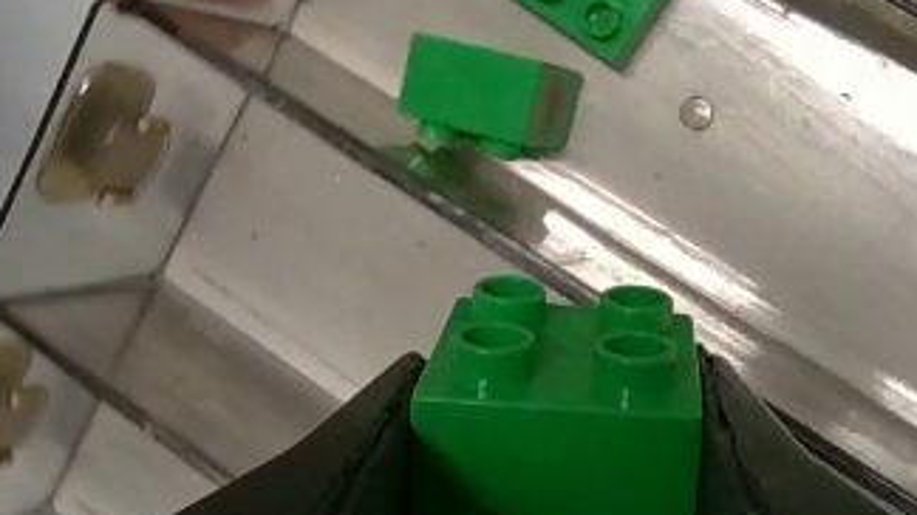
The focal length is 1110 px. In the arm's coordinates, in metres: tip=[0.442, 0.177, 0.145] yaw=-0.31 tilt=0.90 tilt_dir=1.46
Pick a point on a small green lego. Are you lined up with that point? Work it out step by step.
Small green lego: at (550, 411)
Going straight down, the gripper lands at: (565, 380)
Offset right in the picture ≈ 0.006 m
Offset up in the picture ≈ 0.000 m
Picture right, in the arm's axes = (cos(yaw), sin(yaw)) = (cos(-0.31), sin(-0.31)) = (0.952, -0.305)
Picture up, in the arm's axes = (-sin(yaw), cos(yaw)) = (0.305, 0.952)
Move = offset right × picture right + offset up × picture up = 0.006 × (0.952, -0.305) + 0.000 × (0.305, 0.952) = (0.006, -0.002) m
Target = tip + move = (0.442, 0.177) + (0.006, -0.002) = (0.448, 0.175) m
Length of the move = √(0.006² + (-0.002)²) = 0.006 m
Lined up (within 0.02 m)? 0.006 < 0.02, so yes
